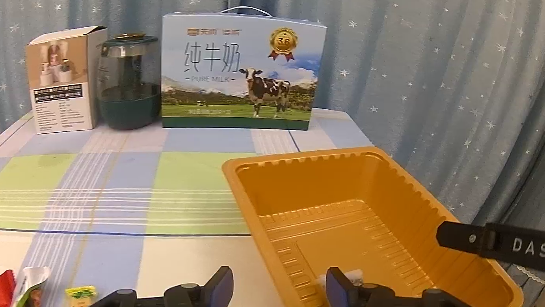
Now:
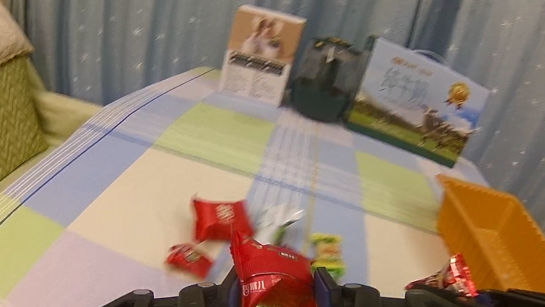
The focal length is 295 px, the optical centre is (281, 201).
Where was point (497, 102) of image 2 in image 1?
[361, 36]
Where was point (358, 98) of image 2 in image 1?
[164, 88]
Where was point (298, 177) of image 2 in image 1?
[77, 217]
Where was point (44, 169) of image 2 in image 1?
out of view
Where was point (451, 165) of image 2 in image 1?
[304, 127]
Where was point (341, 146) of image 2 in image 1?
[145, 154]
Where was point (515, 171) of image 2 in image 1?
[407, 107]
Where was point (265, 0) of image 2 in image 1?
[77, 16]
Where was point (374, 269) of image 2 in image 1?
out of view
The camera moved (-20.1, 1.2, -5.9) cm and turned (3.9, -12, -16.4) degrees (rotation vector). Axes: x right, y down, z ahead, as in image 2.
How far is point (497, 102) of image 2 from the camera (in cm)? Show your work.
Same point in image 1: (361, 36)
Lens distortion: too large to triangulate
Depth: about 65.0 cm
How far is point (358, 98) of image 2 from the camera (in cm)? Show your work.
Same point in image 1: (164, 88)
Lens distortion: too large to triangulate
Depth: about 55.1 cm
